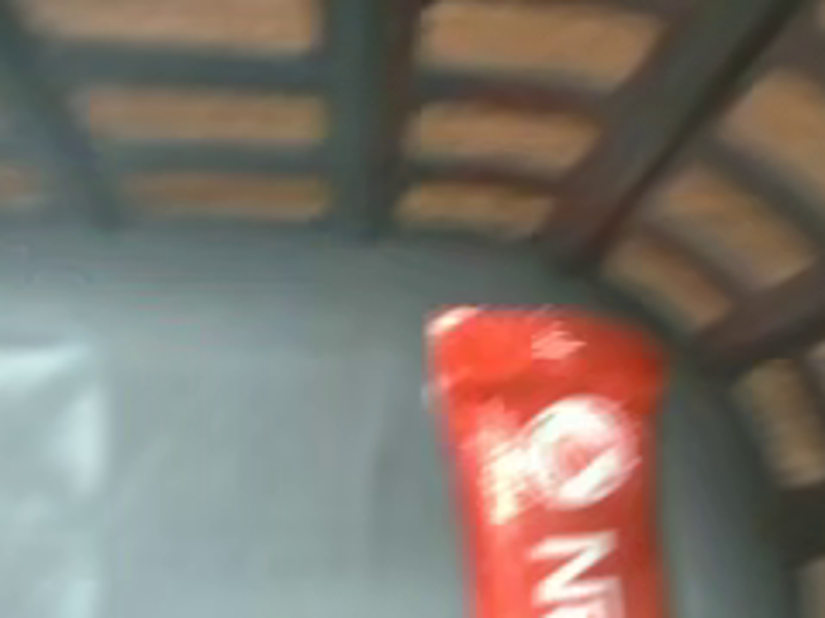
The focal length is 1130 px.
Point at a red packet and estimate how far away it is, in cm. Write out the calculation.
Pixel: (557, 509)
Opposite edges: (469, 556), (659, 542)
Apparent size = sqrt((659 - 469)^2 + (556 - 542)^2) = 191 px
Physical size ≈ 2.6 cm
Depth = focal length * physical size / apparent size = 1130 * 2.6 / 191 = 15.4 cm
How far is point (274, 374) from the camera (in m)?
0.16
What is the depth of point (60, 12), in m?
0.10
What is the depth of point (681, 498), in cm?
15.9
